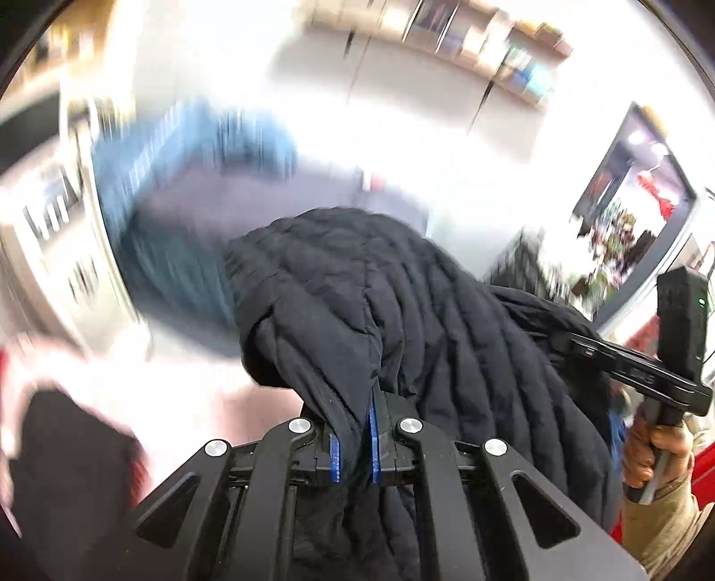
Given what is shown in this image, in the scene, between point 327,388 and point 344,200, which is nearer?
point 327,388

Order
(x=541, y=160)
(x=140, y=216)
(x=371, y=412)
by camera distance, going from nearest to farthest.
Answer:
(x=371, y=412)
(x=140, y=216)
(x=541, y=160)

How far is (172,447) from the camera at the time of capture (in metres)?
0.349

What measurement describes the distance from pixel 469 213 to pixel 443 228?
161mm

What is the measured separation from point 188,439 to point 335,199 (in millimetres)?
904

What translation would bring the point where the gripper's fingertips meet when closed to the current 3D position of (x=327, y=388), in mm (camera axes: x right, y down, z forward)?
(-10, -5, -38)

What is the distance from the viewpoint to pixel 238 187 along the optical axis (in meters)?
0.903

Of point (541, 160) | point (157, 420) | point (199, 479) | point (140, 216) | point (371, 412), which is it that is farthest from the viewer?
point (541, 160)

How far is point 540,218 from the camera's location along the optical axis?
3.954ft

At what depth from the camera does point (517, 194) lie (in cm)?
115.0

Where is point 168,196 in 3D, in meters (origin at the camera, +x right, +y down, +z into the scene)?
(-0.681, -0.386, 0.771)

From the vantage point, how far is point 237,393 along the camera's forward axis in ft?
1.535

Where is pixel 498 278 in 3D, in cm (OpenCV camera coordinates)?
(75.6, -12.8, 131.7)

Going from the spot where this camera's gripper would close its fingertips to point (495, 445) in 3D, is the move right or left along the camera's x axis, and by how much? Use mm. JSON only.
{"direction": "right", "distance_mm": 41}

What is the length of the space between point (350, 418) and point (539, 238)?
1484mm

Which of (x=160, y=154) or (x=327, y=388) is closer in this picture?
(x=327, y=388)

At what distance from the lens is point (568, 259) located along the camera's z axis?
98.6 centimetres

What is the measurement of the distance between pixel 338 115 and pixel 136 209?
3.010 ft

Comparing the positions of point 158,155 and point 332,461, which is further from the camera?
point 158,155

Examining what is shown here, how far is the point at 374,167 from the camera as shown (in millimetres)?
1164

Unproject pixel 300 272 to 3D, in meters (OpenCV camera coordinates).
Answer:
(-0.027, -0.015, 0.132)

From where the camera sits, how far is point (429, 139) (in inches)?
41.39

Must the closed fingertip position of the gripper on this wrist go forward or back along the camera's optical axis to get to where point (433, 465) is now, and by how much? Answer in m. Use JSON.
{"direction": "back", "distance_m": 0.071}

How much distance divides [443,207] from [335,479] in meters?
1.367

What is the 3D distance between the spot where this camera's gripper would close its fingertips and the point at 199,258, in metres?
0.903

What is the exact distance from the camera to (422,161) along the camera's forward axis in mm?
1123

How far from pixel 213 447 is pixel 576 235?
4.914 feet
